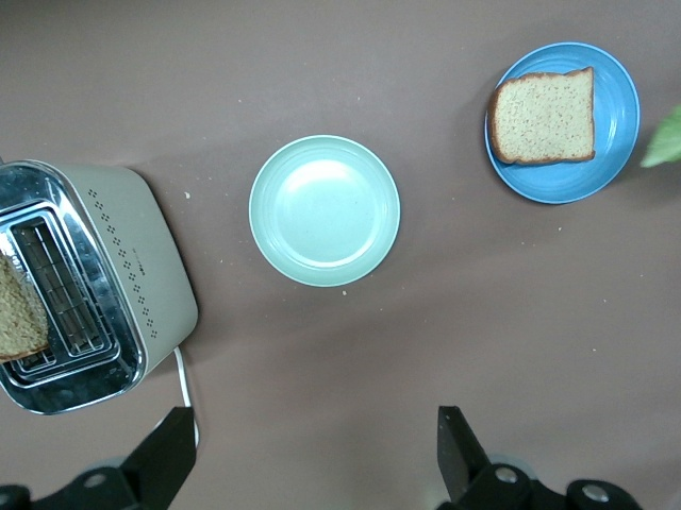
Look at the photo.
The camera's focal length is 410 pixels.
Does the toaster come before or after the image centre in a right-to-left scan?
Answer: after
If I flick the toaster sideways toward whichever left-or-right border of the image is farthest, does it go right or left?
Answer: right
